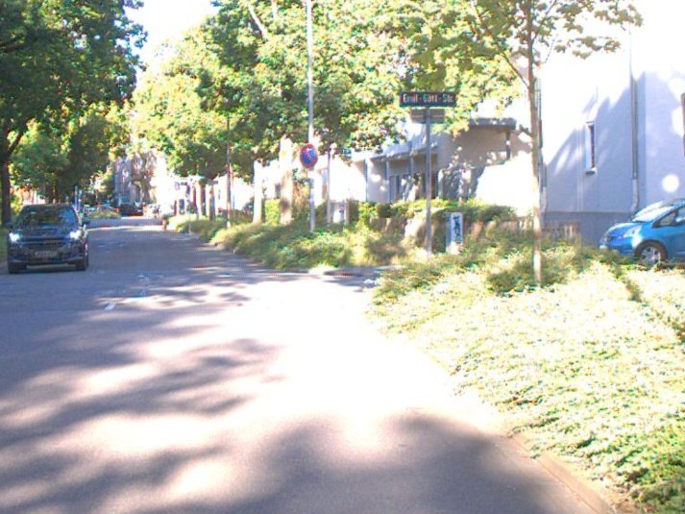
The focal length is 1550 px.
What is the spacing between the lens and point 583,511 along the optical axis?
7.94m

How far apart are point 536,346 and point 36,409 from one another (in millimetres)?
3767

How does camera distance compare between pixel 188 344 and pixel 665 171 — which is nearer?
pixel 188 344

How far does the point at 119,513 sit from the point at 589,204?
35932 millimetres

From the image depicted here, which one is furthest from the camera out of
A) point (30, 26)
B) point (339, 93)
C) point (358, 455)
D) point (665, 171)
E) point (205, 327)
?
point (30, 26)

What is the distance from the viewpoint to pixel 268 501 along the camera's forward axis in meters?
8.19

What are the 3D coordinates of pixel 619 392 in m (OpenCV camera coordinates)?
(1.62, 0.75, 9.21)

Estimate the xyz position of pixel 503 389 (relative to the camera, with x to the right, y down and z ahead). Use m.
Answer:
(1.16, 0.91, 11.33)

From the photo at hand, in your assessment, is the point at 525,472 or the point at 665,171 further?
the point at 665,171

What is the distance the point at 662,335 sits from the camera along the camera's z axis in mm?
9976

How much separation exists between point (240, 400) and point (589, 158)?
104 ft

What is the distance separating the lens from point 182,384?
13.1m

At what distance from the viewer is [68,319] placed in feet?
66.8

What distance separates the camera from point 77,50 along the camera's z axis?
5555cm

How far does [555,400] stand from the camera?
973cm

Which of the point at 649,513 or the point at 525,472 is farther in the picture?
the point at 525,472

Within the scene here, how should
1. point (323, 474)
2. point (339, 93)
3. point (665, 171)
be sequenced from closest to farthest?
point (323, 474) < point (665, 171) < point (339, 93)

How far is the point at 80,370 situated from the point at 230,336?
3.56m

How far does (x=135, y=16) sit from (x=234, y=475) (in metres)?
47.0

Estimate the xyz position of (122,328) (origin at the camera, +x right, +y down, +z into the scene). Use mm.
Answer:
(-2657, 815, 18627)

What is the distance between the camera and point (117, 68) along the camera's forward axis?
53.9 m

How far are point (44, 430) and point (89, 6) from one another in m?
35.4

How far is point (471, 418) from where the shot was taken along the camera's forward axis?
11.3 metres
